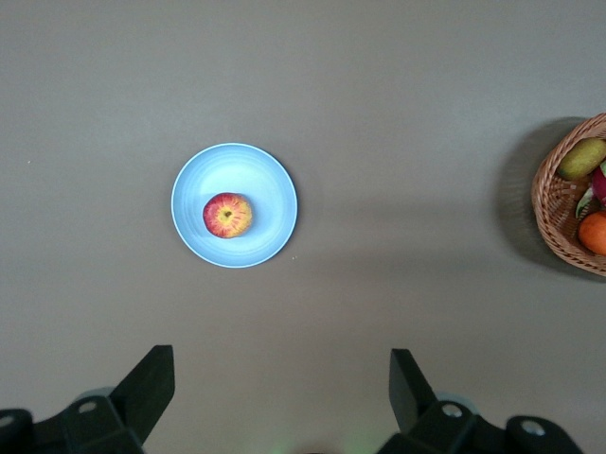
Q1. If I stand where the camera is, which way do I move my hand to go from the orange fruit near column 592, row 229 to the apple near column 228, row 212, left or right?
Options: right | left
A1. left

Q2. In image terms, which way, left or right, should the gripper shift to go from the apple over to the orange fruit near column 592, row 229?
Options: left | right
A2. right

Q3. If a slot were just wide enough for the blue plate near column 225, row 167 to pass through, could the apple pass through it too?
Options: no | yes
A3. yes

